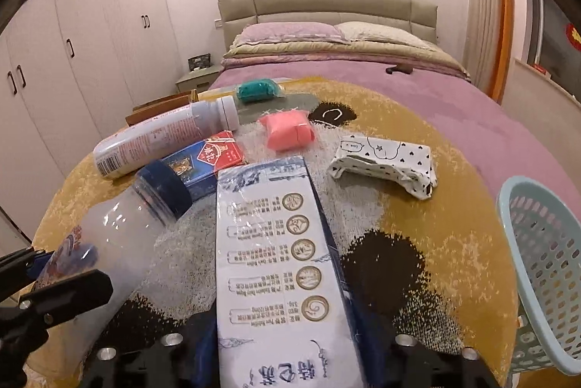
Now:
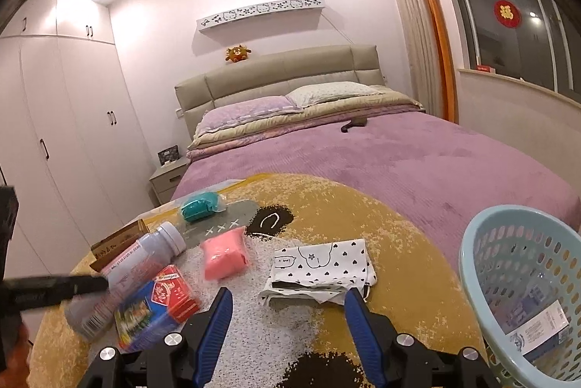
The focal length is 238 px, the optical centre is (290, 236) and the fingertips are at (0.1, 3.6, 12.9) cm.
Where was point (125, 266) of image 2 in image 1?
[162, 121]
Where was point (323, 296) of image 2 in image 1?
[396, 177]
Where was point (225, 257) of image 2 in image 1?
[292, 129]
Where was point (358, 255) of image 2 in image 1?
[423, 158]
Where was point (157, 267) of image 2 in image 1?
[197, 132]
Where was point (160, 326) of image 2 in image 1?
[200, 183]
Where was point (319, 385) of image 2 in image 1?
[383, 263]
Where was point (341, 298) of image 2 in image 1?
[410, 186]
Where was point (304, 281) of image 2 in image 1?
[378, 162]
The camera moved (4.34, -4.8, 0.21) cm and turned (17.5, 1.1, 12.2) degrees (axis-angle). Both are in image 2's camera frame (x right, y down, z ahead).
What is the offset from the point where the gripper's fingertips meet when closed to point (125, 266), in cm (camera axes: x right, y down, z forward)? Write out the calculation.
Match in image 1: (162, 121)
Lens distortion: too large to triangulate
Depth ~ 20.4 cm
Right of the camera ~ -17.4 cm
Down from the camera ~ 3.1 cm
From the fingertips = (right, down, depth) - fingertips = (-17.4, 3.1, 20.4) - (0.1, 3.6, 12.9) = (-17.5, -0.5, 7.5) cm
Between the fingers? no
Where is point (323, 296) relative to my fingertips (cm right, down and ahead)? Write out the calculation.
Match in image 1: (396, 177)
Lens distortion: too large to triangulate
Depth ~ 15.5 cm
Right of the camera ~ 2.2 cm
Down from the camera ~ 4.1 cm
From the fingertips = (right, down, depth) - fingertips = (2.2, 4.1, 15.5) - (0.1, 3.6, 12.9) = (2.1, 0.5, 2.6) cm
Between the fingers? no
